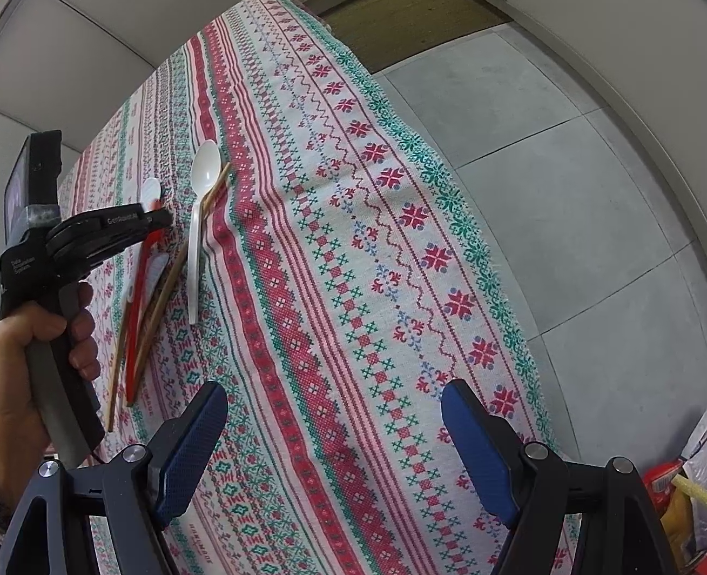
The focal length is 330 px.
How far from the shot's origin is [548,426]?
15.5 centimetres

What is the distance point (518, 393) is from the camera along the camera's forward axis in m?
0.154

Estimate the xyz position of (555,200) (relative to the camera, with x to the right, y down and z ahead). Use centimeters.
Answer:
(32.4, -14.0, 44.8)

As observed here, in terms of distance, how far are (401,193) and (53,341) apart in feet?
0.765

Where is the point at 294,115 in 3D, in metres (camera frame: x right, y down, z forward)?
(-0.047, -0.141, 0.243)

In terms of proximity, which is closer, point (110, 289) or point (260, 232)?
point (260, 232)

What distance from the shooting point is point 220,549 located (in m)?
0.190

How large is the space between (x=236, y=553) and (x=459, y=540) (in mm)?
169

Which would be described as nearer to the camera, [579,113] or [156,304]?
[156,304]

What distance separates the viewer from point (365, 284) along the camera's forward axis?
0.191 m

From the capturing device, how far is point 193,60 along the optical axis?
341 millimetres

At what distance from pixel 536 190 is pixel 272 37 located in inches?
17.22

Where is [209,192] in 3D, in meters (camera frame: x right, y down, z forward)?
(-0.117, -0.079, 0.248)

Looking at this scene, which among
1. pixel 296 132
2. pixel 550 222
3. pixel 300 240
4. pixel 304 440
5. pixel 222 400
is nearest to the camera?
pixel 222 400

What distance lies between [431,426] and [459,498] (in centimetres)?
4.7

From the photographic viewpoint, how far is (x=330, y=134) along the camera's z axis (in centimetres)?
21.9

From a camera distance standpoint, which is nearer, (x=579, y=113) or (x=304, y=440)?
(x=304, y=440)

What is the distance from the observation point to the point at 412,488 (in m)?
0.159

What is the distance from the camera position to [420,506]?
0.155 m

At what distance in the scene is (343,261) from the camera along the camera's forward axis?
199 millimetres

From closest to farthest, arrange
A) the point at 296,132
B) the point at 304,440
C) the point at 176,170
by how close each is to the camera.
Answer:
the point at 304,440 → the point at 296,132 → the point at 176,170

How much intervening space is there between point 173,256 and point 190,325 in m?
0.066

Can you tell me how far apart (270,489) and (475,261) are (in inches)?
7.60
